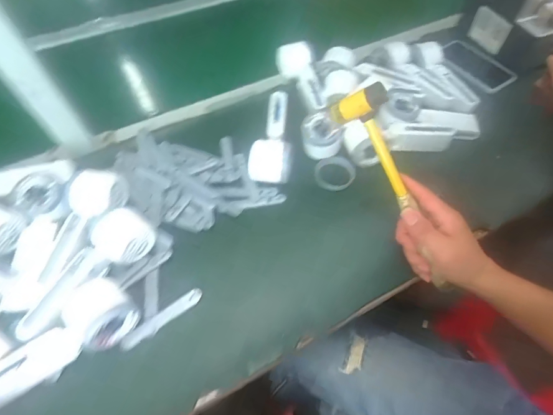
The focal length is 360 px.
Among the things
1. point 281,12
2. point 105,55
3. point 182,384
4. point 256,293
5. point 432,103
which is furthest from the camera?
point 105,55

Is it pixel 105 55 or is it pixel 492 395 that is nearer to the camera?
pixel 492 395

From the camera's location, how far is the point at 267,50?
44.05 inches

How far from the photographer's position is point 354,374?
46.6cm

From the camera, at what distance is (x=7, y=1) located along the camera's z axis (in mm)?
931

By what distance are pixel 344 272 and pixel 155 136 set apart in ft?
1.177

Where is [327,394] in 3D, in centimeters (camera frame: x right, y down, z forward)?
(7.3, 26.3, 49.5)

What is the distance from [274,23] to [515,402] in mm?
1025

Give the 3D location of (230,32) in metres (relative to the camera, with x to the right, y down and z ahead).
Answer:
(-0.133, -0.515, 1.063)

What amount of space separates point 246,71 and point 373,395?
3.443ft

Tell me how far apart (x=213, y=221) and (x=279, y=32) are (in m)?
0.790

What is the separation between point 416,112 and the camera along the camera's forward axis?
54.1 centimetres

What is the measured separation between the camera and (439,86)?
0.580 meters

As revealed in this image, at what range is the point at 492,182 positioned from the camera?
1.662 feet

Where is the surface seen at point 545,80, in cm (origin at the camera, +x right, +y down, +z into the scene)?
(45.6, -21.5, 56.6)

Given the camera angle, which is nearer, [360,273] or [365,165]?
[360,273]

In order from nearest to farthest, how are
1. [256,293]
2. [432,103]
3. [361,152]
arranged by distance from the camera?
[256,293], [361,152], [432,103]

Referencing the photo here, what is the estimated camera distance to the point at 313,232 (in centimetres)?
49.2

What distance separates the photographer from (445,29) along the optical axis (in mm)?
717

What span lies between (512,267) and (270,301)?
18.40 inches

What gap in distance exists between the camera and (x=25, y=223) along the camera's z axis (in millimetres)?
481

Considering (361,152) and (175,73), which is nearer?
(361,152)

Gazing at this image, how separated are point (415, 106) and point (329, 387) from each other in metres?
0.437
